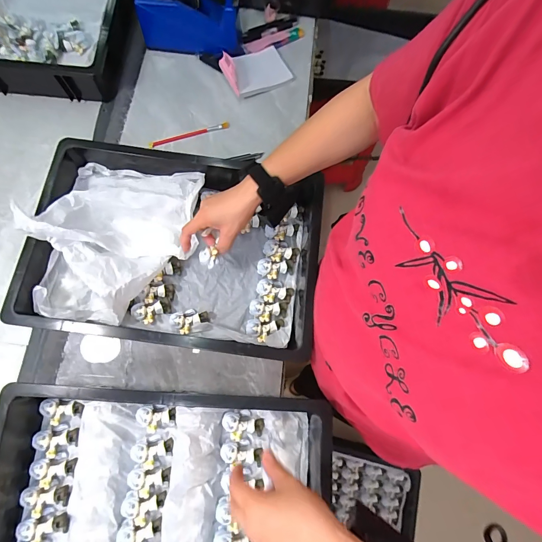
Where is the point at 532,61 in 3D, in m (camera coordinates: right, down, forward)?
(0.139, -0.112, 0.176)

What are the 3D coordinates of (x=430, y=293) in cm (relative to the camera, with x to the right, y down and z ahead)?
(10.8, 1.5, 22.4)

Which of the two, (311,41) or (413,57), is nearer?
(413,57)

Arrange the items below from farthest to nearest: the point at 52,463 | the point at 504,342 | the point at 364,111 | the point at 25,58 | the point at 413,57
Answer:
the point at 25,58 > the point at 52,463 > the point at 364,111 > the point at 413,57 > the point at 504,342

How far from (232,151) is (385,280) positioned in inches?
18.42

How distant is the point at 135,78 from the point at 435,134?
646 mm

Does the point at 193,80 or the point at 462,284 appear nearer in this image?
the point at 462,284

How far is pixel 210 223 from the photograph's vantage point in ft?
1.495

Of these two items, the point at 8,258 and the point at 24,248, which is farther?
the point at 8,258

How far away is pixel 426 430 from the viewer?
0.226 meters

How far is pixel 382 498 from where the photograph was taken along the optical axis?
3.403ft

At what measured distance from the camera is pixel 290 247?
22.84 inches

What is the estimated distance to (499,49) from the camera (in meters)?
0.187

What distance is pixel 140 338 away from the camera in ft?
1.456

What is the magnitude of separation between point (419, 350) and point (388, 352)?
29mm

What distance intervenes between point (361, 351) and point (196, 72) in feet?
2.061

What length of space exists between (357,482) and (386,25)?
1.299 m

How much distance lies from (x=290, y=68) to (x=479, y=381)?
66.3cm

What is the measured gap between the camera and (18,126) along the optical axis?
60.4 cm

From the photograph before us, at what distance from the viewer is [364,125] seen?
391 millimetres

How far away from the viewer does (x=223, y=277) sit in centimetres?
56.3

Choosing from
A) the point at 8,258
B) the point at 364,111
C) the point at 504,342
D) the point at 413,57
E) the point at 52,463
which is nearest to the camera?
the point at 504,342

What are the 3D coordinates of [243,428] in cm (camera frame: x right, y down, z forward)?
(-4.3, 23.8, 47.9)
